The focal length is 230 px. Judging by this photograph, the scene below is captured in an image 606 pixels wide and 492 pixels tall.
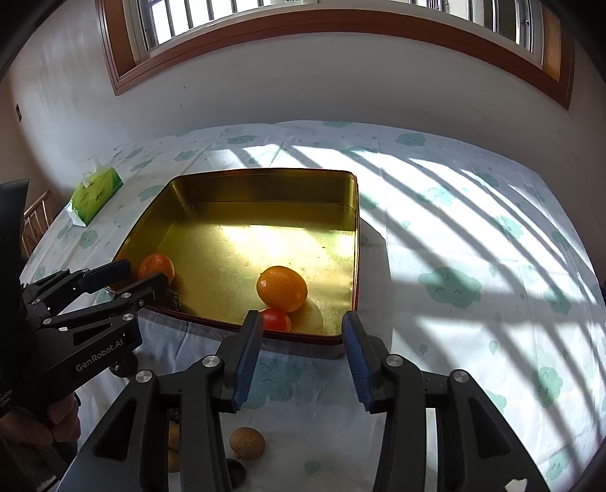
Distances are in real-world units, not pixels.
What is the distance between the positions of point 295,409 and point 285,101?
65.5 centimetres

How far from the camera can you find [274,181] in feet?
0.845

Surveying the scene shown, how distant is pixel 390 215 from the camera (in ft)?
0.840

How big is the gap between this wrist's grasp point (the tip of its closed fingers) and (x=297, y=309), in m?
0.051

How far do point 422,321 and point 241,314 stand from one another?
6.16 inches

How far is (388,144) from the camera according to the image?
370mm

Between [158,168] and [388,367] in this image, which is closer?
[388,367]

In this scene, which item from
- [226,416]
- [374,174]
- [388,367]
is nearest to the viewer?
[388,367]

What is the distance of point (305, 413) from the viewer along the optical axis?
0.461ft

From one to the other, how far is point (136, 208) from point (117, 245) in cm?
8.4

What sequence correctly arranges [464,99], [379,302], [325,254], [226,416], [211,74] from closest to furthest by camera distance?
[226,416] → [379,302] → [325,254] → [464,99] → [211,74]

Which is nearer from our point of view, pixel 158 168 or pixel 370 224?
pixel 370 224

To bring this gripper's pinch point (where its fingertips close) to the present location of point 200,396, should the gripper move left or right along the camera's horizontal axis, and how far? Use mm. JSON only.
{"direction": "left", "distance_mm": 32}

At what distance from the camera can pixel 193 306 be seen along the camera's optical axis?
202 millimetres

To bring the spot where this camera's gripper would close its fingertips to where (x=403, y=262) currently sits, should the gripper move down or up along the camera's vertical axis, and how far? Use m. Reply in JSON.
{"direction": "up", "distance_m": 0.031}

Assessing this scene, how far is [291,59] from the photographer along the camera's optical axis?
43.1cm

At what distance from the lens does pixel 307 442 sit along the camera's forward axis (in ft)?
0.413

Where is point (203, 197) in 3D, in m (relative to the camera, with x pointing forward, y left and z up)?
(0.289, 0.132, 0.080)

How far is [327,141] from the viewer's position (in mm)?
387

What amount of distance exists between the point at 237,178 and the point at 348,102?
0.425 meters

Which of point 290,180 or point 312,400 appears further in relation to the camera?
point 290,180

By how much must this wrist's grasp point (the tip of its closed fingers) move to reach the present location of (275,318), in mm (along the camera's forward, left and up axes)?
(33, 20, -8)

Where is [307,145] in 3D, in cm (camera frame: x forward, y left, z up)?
(38.0, -1.0, 19.7)

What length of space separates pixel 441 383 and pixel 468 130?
663mm

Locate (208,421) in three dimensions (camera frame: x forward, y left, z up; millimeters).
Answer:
(48, 25, -45)

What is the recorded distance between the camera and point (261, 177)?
0.257 m

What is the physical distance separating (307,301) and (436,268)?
13.3 centimetres
